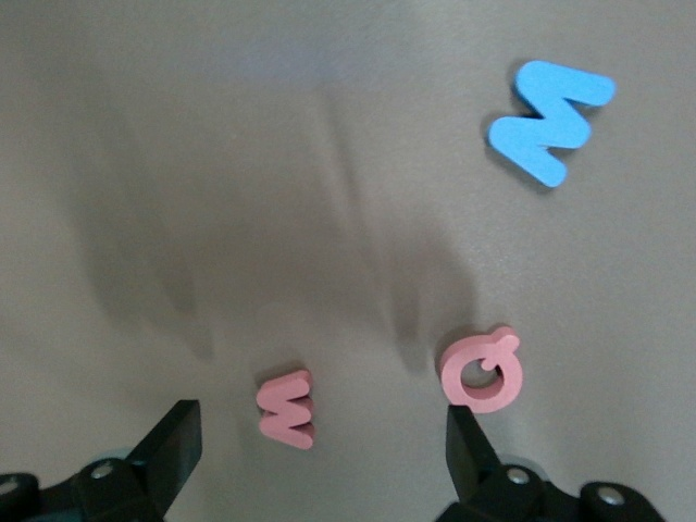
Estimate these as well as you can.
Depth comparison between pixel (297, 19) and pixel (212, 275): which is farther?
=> pixel (212, 275)
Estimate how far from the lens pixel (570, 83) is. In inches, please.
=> 5.5
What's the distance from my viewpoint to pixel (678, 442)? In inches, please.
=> 7.0
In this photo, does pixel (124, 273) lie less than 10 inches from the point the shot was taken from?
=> yep
